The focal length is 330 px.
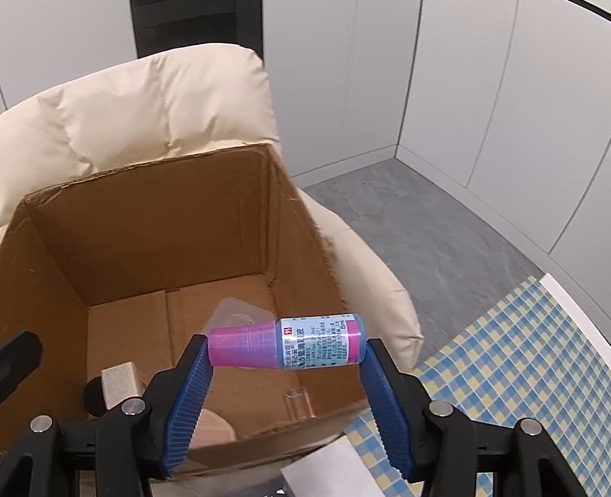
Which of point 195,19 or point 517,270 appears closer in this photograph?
point 195,19

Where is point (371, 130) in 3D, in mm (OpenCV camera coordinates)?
(304, -537, 1396)

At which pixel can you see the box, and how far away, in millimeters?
(32, 265), 270 millimeters

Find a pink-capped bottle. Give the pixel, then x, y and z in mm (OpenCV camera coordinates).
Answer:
(289, 344), at (-5, 33, 110)

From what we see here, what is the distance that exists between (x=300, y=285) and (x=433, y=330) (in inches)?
29.35

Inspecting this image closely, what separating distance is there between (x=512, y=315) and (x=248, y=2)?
3.206 ft

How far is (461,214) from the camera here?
4.345 ft

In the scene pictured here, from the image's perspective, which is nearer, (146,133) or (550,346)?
(550,346)

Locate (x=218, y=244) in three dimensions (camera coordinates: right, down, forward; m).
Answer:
(-0.113, -0.006, 0.418)

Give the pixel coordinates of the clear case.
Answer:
[236,318]

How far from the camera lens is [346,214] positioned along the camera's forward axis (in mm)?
1278

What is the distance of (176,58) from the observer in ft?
1.414

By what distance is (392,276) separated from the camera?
0.362m

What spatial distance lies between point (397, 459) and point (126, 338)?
16.71 inches

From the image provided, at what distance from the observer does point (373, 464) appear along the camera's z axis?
27.7cm

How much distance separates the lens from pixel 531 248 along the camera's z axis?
44.56 inches

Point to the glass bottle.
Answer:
[296, 399]

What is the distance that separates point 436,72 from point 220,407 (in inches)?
56.37

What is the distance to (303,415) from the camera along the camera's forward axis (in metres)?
0.335

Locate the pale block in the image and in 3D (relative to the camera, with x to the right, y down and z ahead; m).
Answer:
[120,382], at (-0.204, 0.148, 0.297)

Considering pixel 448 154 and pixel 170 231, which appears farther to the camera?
pixel 448 154

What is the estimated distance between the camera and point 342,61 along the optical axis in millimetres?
1058
